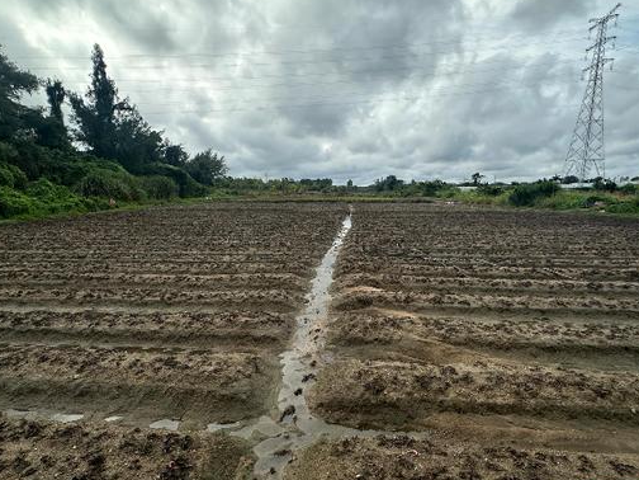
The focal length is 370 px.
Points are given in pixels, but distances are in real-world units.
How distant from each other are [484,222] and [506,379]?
2167 centimetres

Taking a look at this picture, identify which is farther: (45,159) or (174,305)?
(45,159)

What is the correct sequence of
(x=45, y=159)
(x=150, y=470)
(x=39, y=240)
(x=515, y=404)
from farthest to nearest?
(x=45, y=159) > (x=39, y=240) > (x=515, y=404) > (x=150, y=470)

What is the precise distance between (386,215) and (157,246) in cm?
2063

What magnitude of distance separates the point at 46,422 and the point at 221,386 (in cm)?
188

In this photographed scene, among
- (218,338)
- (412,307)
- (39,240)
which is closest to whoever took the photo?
(218,338)

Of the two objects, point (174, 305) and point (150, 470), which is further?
point (174, 305)

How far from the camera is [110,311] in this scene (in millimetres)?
7446

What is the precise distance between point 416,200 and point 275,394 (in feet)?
191

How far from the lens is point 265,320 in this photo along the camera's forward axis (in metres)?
7.01

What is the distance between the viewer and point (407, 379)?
189 inches

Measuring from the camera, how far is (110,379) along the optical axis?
4947 millimetres

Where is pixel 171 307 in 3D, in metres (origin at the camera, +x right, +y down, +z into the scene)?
(-3.13, 1.46, 7.85)

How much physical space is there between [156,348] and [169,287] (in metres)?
3.51

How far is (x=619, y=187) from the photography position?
42.3 metres

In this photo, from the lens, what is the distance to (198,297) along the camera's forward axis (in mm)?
8370

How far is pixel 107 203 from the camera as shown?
3342 cm

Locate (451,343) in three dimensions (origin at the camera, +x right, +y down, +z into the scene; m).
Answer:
(2.22, 1.74, 5.99)

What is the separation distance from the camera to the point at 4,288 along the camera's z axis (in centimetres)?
895

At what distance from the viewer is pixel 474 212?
33516mm

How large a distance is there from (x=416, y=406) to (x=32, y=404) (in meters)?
4.75

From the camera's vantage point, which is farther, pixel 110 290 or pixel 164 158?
pixel 164 158

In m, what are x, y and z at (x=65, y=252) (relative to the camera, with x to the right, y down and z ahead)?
(-9.01, 0.47, 13.33)
